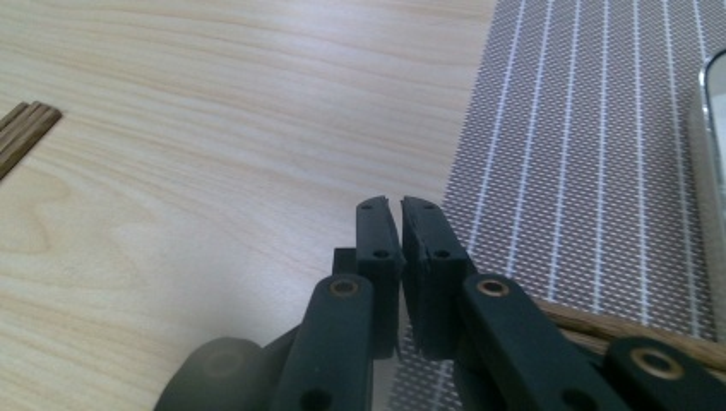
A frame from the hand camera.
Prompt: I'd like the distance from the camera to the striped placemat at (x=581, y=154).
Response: 13.5 cm

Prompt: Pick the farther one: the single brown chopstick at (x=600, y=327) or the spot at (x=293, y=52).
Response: the spot at (x=293, y=52)

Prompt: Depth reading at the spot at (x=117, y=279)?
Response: 12.4 cm

